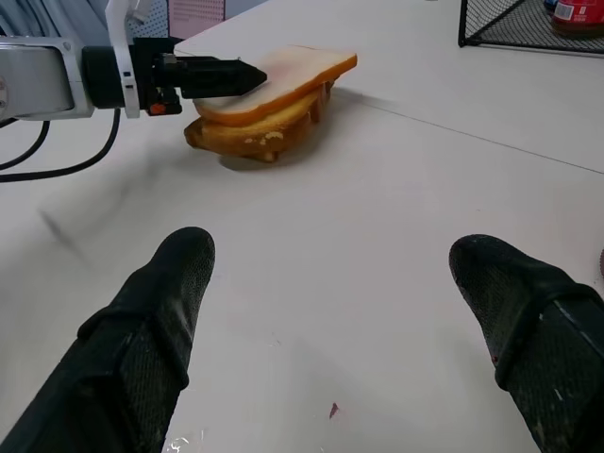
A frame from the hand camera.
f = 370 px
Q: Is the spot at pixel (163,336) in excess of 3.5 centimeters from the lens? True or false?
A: True.
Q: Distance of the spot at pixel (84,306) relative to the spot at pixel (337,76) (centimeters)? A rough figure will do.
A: 26 centimeters.
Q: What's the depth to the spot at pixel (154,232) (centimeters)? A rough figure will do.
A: 28 centimeters.
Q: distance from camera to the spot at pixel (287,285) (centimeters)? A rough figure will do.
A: 22 centimeters.
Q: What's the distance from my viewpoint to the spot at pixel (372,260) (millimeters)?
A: 225 millimeters.
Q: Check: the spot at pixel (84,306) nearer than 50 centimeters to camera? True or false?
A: True.
